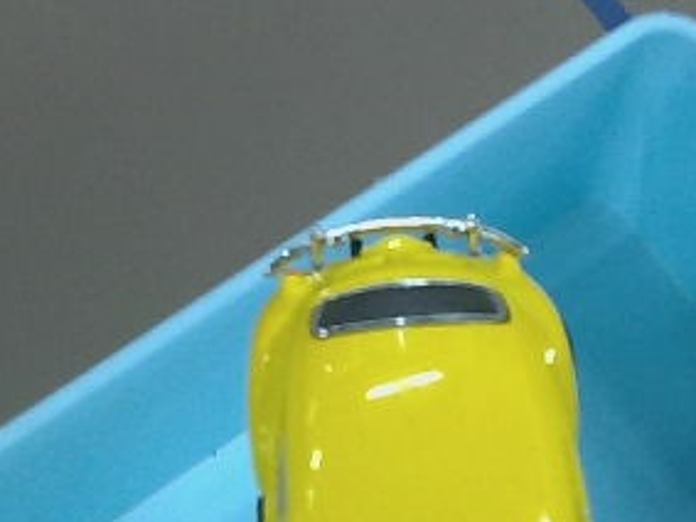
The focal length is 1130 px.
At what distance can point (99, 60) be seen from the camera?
1.243 ft

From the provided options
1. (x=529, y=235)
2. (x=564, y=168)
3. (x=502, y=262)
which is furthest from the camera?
(x=529, y=235)

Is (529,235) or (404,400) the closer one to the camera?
(404,400)

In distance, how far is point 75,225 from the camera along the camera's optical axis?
1.192ft

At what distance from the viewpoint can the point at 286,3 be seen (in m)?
0.381

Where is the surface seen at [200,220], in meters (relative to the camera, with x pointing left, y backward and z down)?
(0.047, -0.362, -0.013)

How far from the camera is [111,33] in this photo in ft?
1.250

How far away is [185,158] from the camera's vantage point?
36.8cm

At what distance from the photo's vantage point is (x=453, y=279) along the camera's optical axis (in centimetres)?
15.5

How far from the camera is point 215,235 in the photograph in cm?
36.0

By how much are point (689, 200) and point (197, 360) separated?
13.9 cm

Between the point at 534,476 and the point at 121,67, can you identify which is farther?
the point at 121,67

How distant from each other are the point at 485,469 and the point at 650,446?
0.671 ft

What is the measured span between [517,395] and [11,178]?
0.262 m

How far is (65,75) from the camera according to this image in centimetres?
37.8

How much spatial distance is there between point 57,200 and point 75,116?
2.9 cm

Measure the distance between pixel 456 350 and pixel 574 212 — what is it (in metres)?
0.205

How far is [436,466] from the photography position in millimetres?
141

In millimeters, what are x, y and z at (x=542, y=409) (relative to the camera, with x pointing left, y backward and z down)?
(-25, -147, 19)

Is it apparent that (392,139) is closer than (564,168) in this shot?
No

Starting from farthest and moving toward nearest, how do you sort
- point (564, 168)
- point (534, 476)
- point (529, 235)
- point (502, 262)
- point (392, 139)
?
1. point (392, 139)
2. point (529, 235)
3. point (564, 168)
4. point (502, 262)
5. point (534, 476)

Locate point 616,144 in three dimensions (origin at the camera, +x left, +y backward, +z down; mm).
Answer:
(-74, -312, -32)

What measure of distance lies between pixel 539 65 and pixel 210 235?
0.121m
